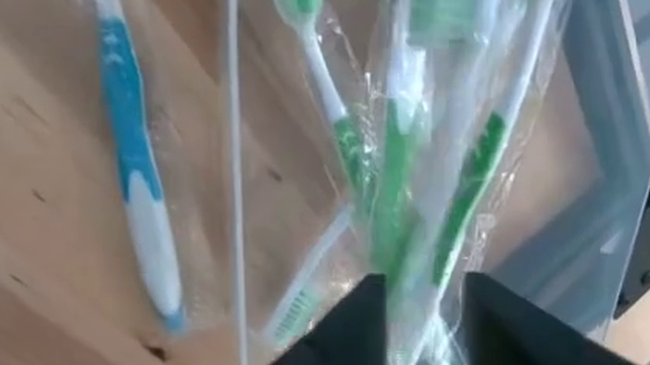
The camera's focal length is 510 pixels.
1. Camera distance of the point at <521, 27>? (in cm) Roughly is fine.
15 centimeters
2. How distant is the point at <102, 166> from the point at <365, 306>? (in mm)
129 millimeters
